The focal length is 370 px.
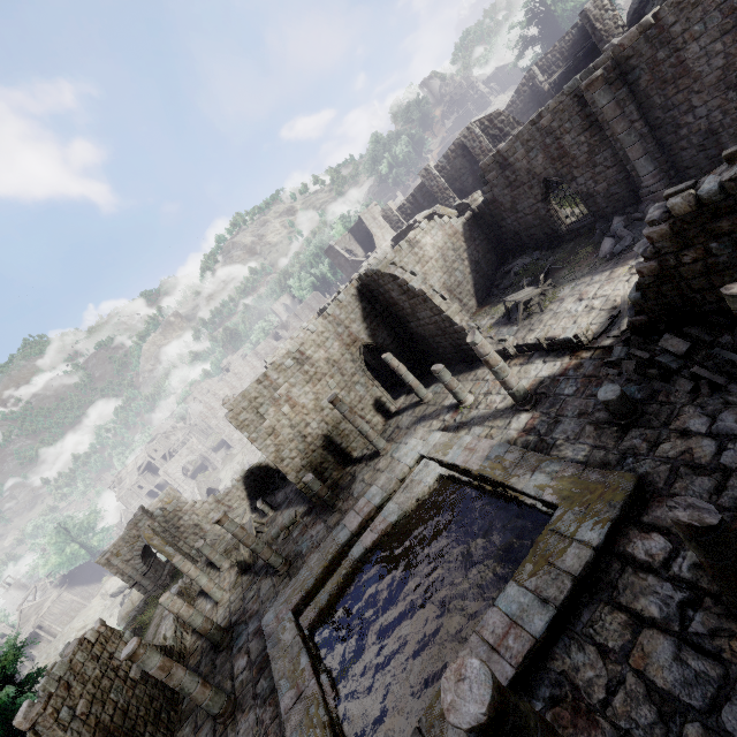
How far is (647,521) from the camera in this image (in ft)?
24.5

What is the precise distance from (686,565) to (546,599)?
2497 mm

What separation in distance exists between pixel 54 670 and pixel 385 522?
38.1 feet

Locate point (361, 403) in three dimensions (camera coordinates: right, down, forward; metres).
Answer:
(-0.43, 2.01, 21.05)

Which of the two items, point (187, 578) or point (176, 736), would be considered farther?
point (187, 578)

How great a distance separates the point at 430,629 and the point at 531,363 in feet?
33.2

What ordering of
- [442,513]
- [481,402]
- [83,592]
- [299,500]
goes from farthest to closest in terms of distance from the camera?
[83,592], [299,500], [481,402], [442,513]

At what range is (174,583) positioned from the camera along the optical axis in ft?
105

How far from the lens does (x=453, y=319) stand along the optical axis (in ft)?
56.7

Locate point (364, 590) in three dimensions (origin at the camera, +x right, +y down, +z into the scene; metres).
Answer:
(-0.13, 7.40, 12.30)

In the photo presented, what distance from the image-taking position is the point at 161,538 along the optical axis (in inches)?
967

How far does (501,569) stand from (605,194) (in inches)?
719

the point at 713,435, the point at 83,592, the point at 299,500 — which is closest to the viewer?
the point at 713,435

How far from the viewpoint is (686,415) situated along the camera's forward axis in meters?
8.59

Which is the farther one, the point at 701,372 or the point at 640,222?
the point at 640,222

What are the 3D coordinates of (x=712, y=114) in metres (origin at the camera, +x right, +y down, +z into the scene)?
(12.72, -9.39, 13.63)

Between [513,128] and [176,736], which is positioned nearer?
[176,736]

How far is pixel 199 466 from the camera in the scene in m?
69.2

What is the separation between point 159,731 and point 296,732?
7275 mm

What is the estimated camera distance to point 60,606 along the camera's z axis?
59312 mm

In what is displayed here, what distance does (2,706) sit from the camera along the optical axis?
2288cm

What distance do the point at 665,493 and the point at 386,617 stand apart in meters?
8.01

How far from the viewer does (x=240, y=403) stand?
18.4m
